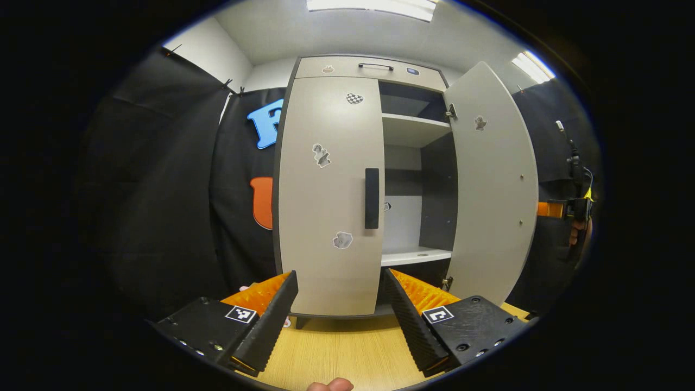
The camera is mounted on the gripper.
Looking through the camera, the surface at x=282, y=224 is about 0.386 m away.
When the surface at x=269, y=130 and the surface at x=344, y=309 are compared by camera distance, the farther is the surface at x=269, y=130.
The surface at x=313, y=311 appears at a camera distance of 0.390 m.
